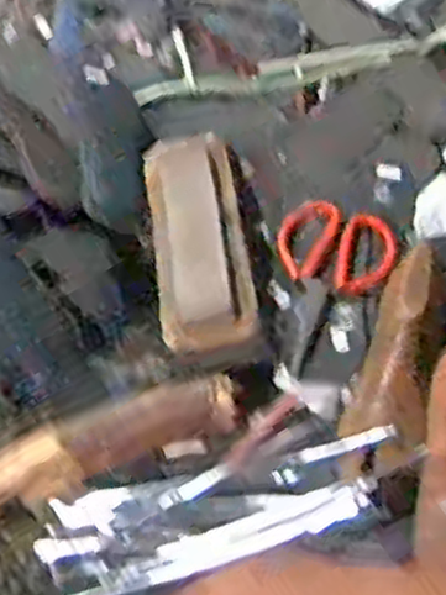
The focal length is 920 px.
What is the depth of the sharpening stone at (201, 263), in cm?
89.9
